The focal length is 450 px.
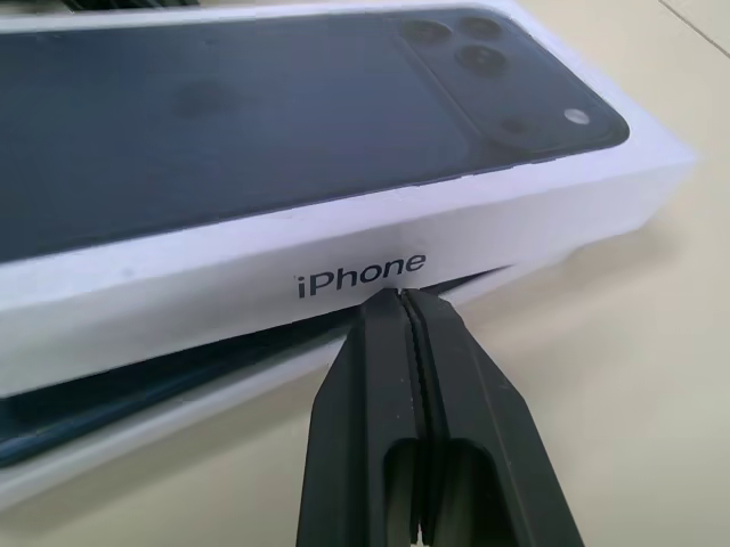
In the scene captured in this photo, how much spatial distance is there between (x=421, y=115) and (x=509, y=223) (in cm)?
3.3

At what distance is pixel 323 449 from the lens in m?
0.060

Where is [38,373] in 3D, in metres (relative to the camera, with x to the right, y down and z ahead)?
(-0.056, 0.018, 0.078)

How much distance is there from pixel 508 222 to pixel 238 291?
5.8 centimetres

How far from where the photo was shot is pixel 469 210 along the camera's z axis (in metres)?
0.090

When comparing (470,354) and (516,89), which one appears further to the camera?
(516,89)

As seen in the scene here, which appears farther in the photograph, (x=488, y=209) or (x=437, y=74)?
(x=437, y=74)

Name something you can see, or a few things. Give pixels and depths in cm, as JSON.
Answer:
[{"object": "white box", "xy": [115, 437], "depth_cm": 9.0}, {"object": "phone", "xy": [127, 393], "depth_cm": 9.0}]

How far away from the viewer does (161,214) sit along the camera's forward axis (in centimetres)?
7.9

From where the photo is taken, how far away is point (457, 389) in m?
0.064

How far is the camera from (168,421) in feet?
0.301

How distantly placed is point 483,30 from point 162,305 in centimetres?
12.5

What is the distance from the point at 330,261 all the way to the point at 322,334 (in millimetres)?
24

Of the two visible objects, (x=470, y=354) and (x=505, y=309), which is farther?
(x=505, y=309)

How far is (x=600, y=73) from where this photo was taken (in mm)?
132

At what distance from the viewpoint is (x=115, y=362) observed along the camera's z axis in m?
0.083

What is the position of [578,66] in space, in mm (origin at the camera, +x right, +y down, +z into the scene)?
(66, -61, 133)

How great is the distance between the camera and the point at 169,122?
9.4 centimetres
